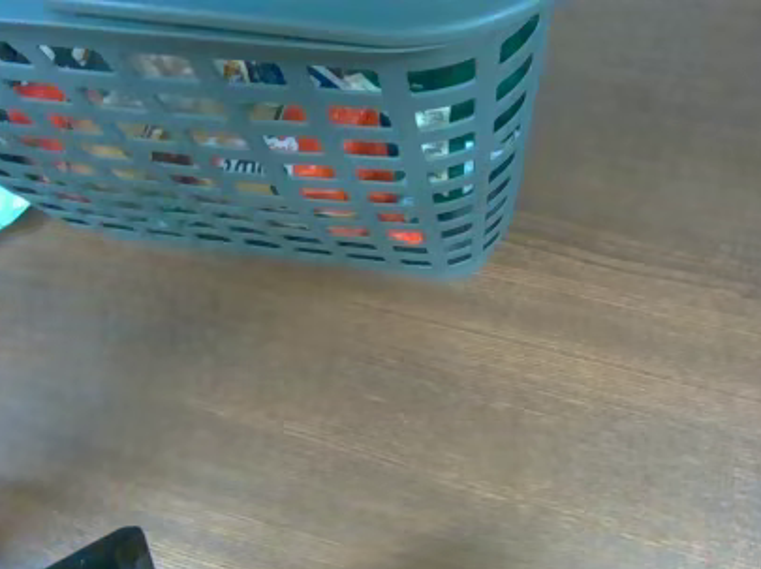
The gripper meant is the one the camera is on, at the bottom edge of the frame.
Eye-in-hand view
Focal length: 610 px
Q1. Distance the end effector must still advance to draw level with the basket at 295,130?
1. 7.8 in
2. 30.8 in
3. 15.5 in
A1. 1. 7.8 in

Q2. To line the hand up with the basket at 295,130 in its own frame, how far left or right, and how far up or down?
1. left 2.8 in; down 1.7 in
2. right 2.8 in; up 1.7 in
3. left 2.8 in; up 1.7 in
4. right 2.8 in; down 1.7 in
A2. 3. left 2.8 in; up 1.7 in

